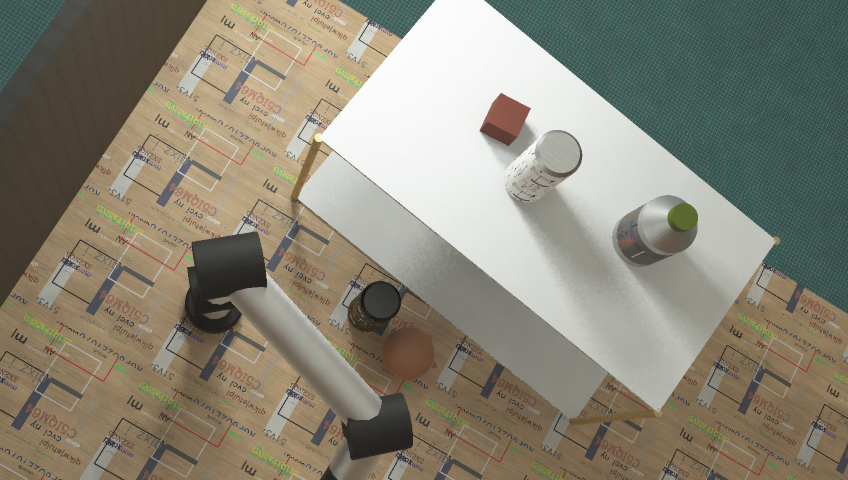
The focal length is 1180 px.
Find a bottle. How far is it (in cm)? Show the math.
Location: (655, 231)
Edges: (643, 205), (668, 256)
Apparent size = sqrt((668 - 643)^2 + (256 - 205)^2) = 57 px
Actual size: about 6.3 cm
Distance from the camera = focal length * actual size / apparent size = 1180 * 6.3 / 57 = 130.4 cm
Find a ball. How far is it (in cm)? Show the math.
Location: (408, 353)
Edges: (382, 353), (434, 353)
Apparent size = 434 - 382 = 52 px
Actual size: about 7.0 cm
Distance from the camera = focal length * actual size / apparent size = 1180 * 7.0 / 52 = 158.8 cm
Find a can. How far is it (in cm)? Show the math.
Location: (543, 166)
Edges: (529, 147), (556, 184)
Apparent size = sqrt((556 - 529)^2 + (184 - 147)^2) = 46 px
Actual size: about 5.0 cm
Distance from the camera = focal length * actual size / apparent size = 1180 * 5.0 / 46 = 128.3 cm
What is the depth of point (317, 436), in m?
1.600
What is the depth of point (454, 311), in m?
1.664
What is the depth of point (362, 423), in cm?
121.4
